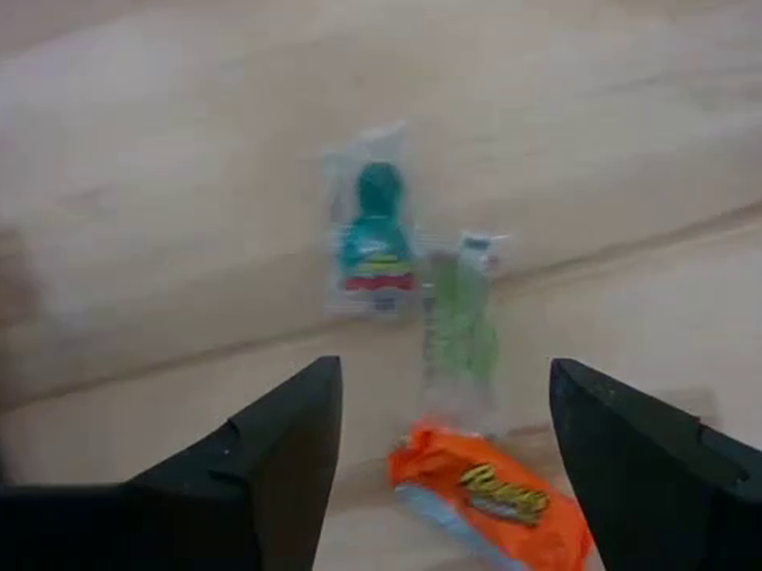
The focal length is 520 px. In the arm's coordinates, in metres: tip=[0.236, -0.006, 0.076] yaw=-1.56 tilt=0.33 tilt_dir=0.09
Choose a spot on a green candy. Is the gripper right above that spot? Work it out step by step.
Green candy: at (462, 324)
Spot straight below the gripper: (435, 336)
Offset right in the picture ≈ 0.010 m
Offset up in the picture ≈ 0.004 m
Picture right, in the arm's axes = (cos(yaw), sin(yaw)) = (cos(-1.56), sin(-1.56)) = (0.011, -1.000)
Picture up, in the arm's axes = (-sin(yaw), cos(yaw)) = (1.000, 0.011)
Move = offset right × picture right + offset up × picture up = 0.010 × (0.011, -1.000) + 0.004 × (1.000, 0.011) = (0.004, -0.010) m
New position = tip + move = (0.236, -0.006) + (0.004, -0.010) = (0.240, -0.016) m
Length of the move = √(0.004² + (-0.010)²) = 0.011 m
Lined up (within 0.02 m)? 0.011 < 0.02, so yes
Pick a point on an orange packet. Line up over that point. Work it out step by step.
Orange packet: at (489, 500)
Spot straight below the gripper: (435, 336)
Offset right in the picture ≈ 0.018 m
Offset up in the picture ≈ -0.057 m
Picture right, in the arm's axes = (cos(yaw), sin(yaw)) = (cos(-1.56), sin(-1.56)) = (0.011, -1.000)
Picture up, in the arm's axes = (-sin(yaw), cos(yaw)) = (1.000, 0.011)
Move = offset right × picture right + offset up × picture up = 0.018 × (0.011, -1.000) + (-0.057) × (1.000, 0.011) = (-0.057, -0.019) m
New position = tip + move = (0.236, -0.006) + (-0.057, -0.019) = (0.179, -0.025) m
Length of the move = √((-0.057)² + (-0.019)²) = 0.060 m
Lined up before the move (within 0.02 m)? 0.060 ≥ 0.02, so no
